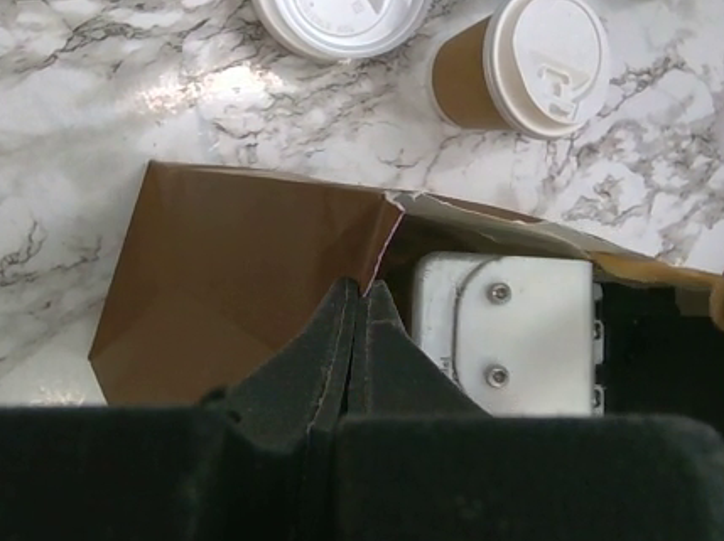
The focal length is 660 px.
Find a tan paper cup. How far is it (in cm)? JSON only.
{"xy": [525, 71], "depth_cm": 36.5}
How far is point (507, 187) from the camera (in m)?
0.49
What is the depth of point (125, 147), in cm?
35.8
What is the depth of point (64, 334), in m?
0.34
